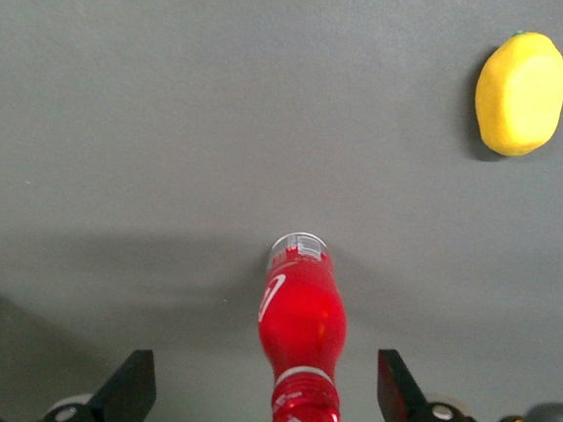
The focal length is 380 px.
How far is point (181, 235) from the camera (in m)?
0.318
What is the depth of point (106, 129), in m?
0.295
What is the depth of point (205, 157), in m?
0.302
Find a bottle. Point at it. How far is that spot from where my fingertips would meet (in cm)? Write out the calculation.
Where the fingertips would meet: at (261, 357), depth ≈ 15.5 cm
Bottle: at (302, 321), depth ≈ 18.4 cm
Forward = object depth − fingertip depth = 18.4 − 15.5 = 2.9 cm
Right of the fingertips ≈ 1.8 cm
Down from the fingertips ≈ -0.7 cm
Straight-line distance = √(forward² + right² + down²) = √(2.9² + 1.8² + (-0.7)²) = 3.5 cm
